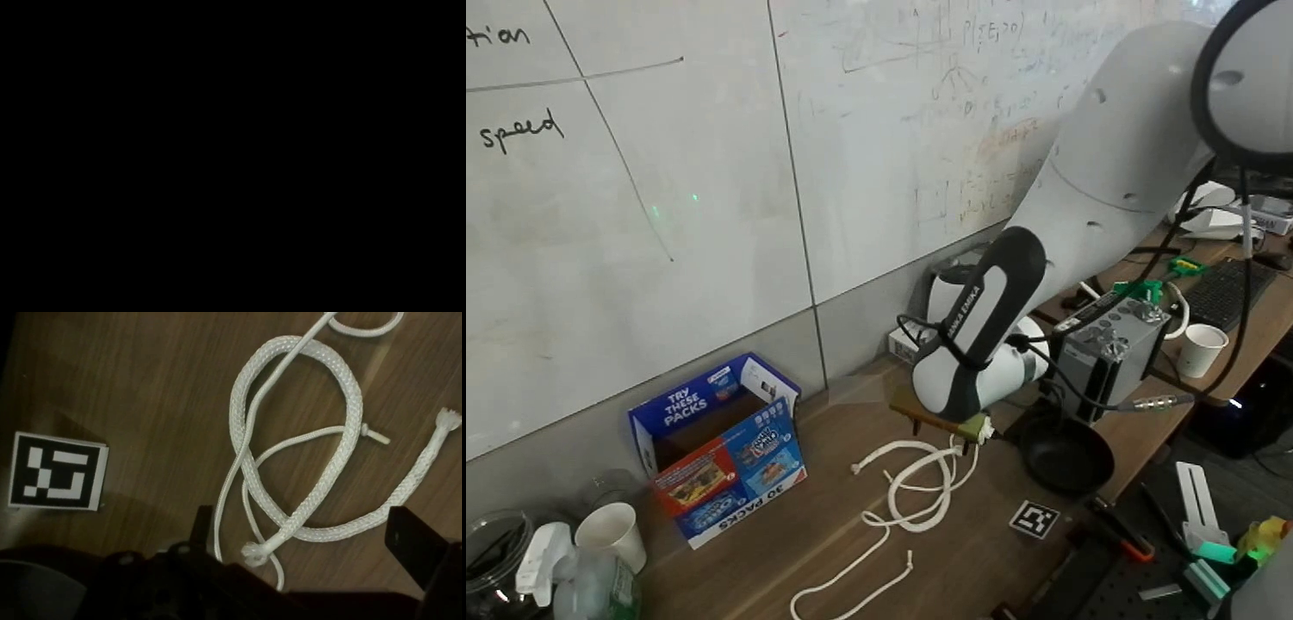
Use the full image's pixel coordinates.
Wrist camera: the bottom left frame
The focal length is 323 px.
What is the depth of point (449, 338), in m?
0.285
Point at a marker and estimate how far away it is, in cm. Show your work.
Position in the image: (56, 470)
Edges: (53, 508), (62, 438)
Size in pixels = sqrt((62 - 53)^2 + (508 - 438)^2) = 71 px
True size: about 6.5 cm
Distance from the camera = focal length * true size / size in pixels = 323 * 6.5 / 71 = 29.6 cm
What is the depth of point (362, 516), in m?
0.330
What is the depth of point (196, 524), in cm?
13.4
